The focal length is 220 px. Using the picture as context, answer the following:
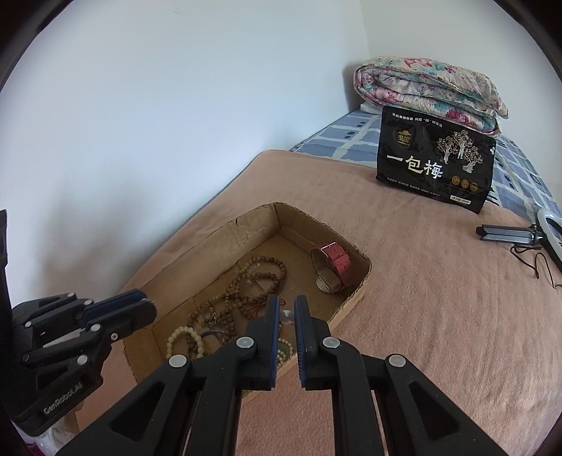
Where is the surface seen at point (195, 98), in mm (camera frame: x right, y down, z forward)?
(-170, -284, 326)

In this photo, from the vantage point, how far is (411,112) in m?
0.280

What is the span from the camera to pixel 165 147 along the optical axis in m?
0.325

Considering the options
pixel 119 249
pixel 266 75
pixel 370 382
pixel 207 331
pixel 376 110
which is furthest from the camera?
pixel 376 110

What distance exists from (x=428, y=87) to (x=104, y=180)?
1112 mm

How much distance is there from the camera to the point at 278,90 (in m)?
0.490

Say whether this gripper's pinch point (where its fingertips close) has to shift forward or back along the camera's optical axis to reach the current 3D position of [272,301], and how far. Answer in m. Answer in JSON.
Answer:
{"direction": "back", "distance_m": 0.019}

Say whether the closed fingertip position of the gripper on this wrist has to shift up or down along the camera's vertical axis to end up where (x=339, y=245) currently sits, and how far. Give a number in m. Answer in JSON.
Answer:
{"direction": "up", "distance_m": 0.035}

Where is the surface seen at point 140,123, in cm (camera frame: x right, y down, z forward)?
(-24.0, -20.4, 26.5)

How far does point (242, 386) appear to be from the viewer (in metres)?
0.064

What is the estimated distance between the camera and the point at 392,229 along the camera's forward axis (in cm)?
30.3

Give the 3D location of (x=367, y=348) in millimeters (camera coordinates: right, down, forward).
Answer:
(90, 111, 196)

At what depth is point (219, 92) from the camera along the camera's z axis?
360mm

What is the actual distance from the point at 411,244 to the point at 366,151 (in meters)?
0.355

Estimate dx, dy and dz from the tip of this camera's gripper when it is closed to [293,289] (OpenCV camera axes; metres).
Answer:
(0.012, 0.019, 0.128)

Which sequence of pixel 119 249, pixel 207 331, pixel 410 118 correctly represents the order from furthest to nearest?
pixel 119 249, pixel 410 118, pixel 207 331

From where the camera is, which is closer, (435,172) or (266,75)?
(435,172)

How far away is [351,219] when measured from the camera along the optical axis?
0.332 metres

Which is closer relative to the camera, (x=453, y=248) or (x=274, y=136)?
(x=453, y=248)

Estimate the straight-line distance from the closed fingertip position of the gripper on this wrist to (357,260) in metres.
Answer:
0.113

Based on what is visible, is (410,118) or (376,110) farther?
(376,110)

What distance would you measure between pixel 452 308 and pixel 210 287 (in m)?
0.321

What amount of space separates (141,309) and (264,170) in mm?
421

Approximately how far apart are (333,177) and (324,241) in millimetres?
218

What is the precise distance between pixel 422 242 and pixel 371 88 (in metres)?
0.830

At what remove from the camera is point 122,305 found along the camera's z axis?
116mm

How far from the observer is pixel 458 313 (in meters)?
0.189
